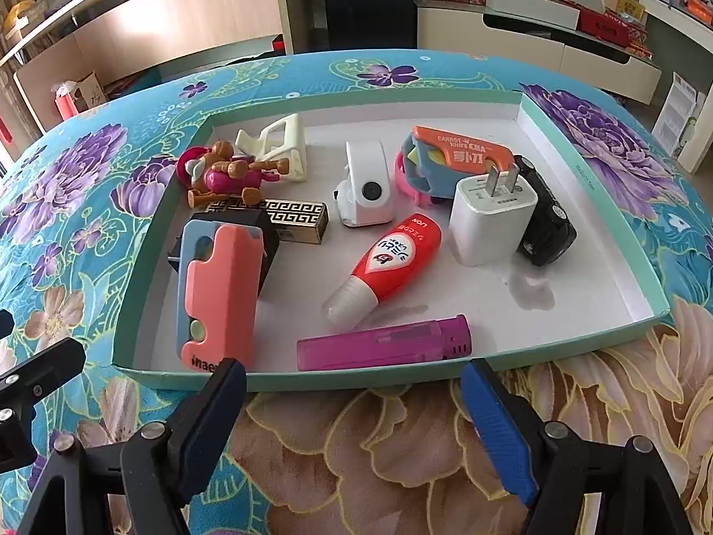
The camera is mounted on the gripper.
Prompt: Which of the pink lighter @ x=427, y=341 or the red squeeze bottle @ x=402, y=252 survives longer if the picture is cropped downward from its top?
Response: The pink lighter.

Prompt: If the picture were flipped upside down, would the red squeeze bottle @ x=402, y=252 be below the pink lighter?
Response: Yes.

